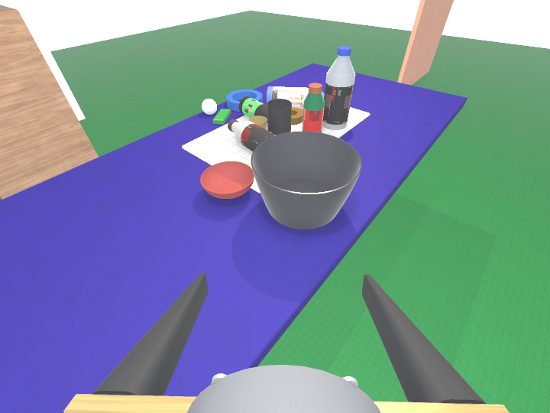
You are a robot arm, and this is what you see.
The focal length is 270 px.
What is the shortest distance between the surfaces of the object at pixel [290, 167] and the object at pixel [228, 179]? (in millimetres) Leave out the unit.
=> 18
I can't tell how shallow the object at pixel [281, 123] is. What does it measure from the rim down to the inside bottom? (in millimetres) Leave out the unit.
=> 80
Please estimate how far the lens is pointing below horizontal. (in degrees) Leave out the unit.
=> 44
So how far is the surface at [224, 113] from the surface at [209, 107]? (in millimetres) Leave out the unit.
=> 44
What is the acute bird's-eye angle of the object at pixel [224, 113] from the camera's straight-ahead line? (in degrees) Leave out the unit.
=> 11
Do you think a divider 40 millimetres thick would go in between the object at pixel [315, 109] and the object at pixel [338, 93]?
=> No
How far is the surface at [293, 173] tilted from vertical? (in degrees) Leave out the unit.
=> 16
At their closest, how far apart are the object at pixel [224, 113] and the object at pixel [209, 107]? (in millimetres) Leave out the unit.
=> 9
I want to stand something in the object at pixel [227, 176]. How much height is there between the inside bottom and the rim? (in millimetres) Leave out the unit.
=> 32
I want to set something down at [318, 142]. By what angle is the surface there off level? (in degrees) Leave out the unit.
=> 80
